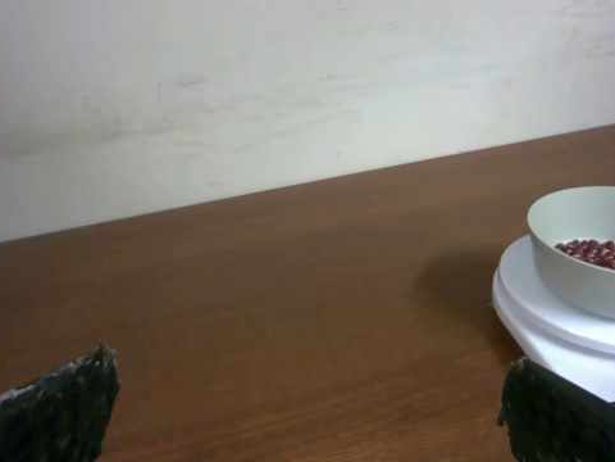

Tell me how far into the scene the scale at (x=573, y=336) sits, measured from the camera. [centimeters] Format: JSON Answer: {"result_cm": 26.4}
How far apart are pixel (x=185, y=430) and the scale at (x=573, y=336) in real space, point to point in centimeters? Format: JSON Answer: {"result_cm": 26.9}
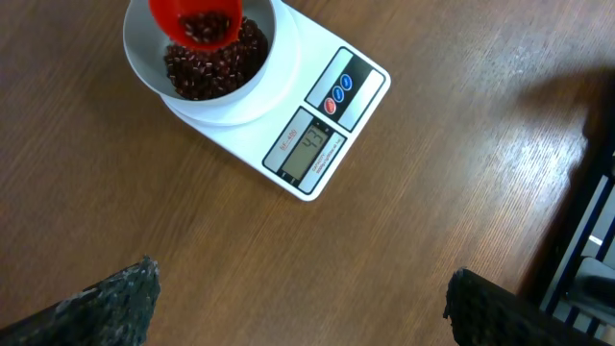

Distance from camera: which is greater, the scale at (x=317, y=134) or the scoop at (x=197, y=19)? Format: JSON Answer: {"result": "scale"}
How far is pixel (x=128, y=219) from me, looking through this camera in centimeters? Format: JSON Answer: {"result_cm": 31.1}
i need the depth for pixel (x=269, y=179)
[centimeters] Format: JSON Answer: {"result_cm": 29.7}
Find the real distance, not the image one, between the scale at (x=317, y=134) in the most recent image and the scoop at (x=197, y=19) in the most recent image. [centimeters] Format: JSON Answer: {"result_cm": 14.0}
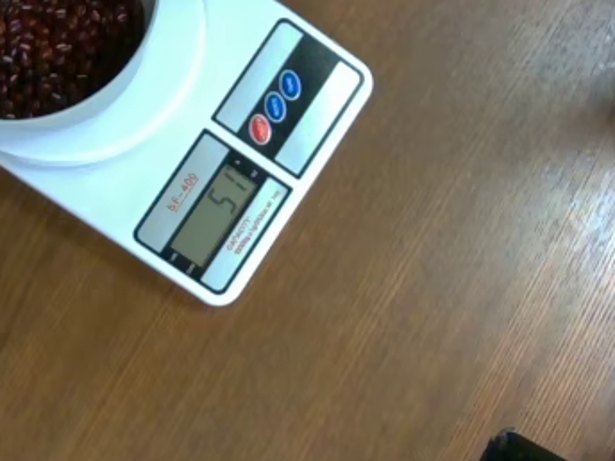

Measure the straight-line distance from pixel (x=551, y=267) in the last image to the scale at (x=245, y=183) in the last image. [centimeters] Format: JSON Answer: {"result_cm": 17.4}
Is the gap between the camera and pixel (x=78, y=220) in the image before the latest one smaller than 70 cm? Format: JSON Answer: {"result": true}
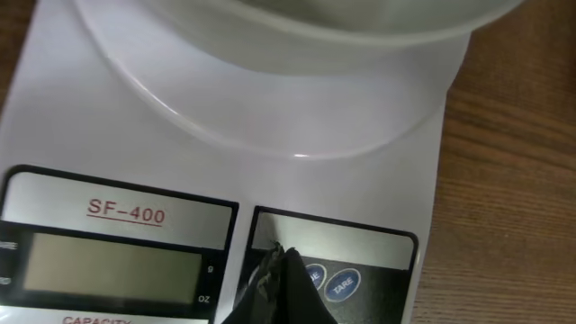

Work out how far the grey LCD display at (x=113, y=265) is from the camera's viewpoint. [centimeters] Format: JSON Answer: {"result_cm": 9.3}
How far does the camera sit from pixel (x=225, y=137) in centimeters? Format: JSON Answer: {"result_cm": 9.3}
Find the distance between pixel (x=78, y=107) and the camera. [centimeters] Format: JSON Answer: {"result_cm": 8.8}
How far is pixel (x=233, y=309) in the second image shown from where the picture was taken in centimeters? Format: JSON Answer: {"result_cm": 30.2}
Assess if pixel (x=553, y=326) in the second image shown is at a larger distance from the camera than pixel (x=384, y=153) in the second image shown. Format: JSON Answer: {"result": false}
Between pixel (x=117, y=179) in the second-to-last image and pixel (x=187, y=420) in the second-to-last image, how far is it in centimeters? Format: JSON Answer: {"result_cm": 13.1}
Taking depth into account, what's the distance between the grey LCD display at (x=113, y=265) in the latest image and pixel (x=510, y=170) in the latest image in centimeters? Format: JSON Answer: {"result_cm": 19.6}
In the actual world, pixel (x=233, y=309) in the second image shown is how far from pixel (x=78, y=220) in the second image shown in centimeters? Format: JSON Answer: {"result_cm": 18.0}
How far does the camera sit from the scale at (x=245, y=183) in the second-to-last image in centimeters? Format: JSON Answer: {"result_cm": 30.2}
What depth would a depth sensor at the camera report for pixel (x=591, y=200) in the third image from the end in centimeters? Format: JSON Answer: {"result_cm": 29.4}
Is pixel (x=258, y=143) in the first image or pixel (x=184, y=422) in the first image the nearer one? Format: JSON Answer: {"result": "pixel (x=184, y=422) in the first image"}
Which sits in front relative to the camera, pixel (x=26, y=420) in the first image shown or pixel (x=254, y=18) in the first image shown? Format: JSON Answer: {"result": "pixel (x=26, y=420) in the first image shown"}
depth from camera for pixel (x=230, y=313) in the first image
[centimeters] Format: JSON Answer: {"result_cm": 39.4}
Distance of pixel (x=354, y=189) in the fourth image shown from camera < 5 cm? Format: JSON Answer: {"result": false}
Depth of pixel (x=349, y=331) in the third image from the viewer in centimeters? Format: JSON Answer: {"result_cm": 31.6}
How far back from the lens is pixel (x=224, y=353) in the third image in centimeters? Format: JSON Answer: {"result_cm": 30.4}
